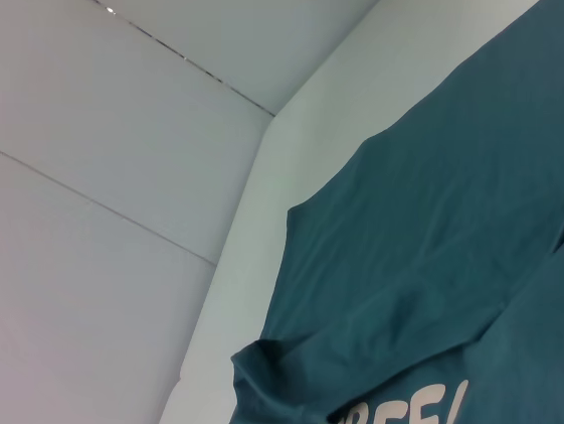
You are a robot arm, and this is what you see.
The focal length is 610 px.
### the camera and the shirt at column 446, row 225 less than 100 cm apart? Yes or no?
yes

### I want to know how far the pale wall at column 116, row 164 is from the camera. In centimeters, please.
108.9 cm

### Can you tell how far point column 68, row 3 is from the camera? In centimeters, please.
115.2 cm

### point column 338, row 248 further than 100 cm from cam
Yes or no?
no

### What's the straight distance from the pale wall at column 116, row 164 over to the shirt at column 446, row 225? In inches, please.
29.0 in

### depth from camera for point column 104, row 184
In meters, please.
1.064 m

